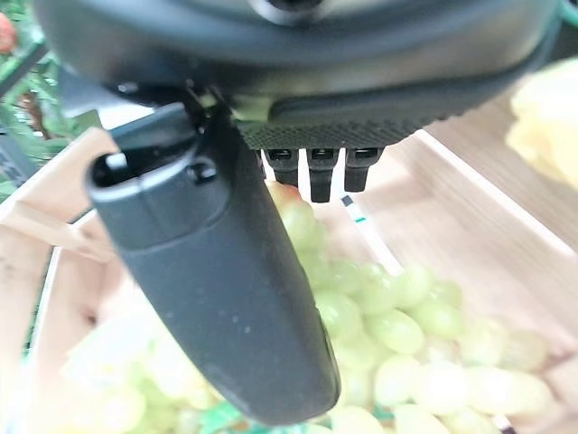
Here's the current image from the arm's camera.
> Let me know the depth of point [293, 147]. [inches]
Point [293, 147] sits about 3.6 in away.
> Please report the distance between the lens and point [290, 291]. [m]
The camera is 0.070 m from point [290, 291].
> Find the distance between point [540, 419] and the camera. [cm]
Approximately 11.4 cm.
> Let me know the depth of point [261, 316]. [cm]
That's 6.9 cm.
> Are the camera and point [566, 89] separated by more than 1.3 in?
yep
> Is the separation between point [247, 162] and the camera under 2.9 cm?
nope
